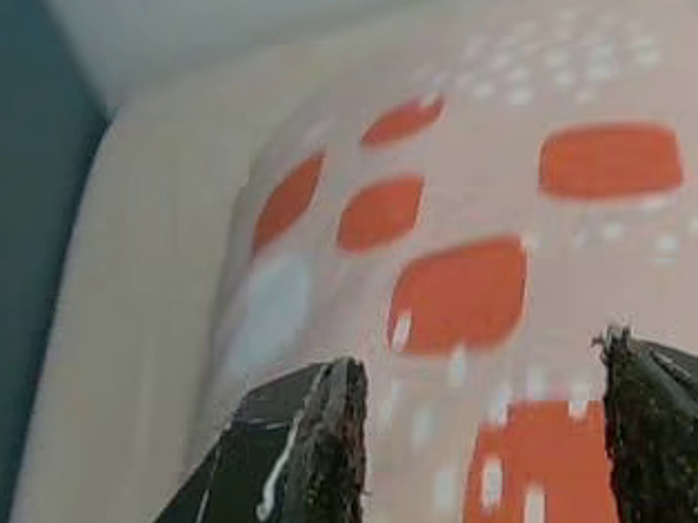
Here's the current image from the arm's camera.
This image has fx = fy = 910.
(1) So how far away from us is the spot at (372, 203) in this picture (cm)?
Solution: 39.9cm
(2) The spot at (274, 79) is how far from the camera (cm)?
Solution: 87.1cm
(3) Estimate the camera's range to the spot at (545, 63). In cm, please.
Solution: 45.2cm
(4) Calculate the distance from the spot at (274, 79) to the spot at (294, 176). In cm, please.
Solution: 42.7cm
(5) Assess if the spot at (54, 337) is at a larger distance from the camera than the spot at (294, 176).
Solution: yes
(6) Tell me the distance from the camera to the spot at (321, 116). In cm, please.
Solution: 51.3cm
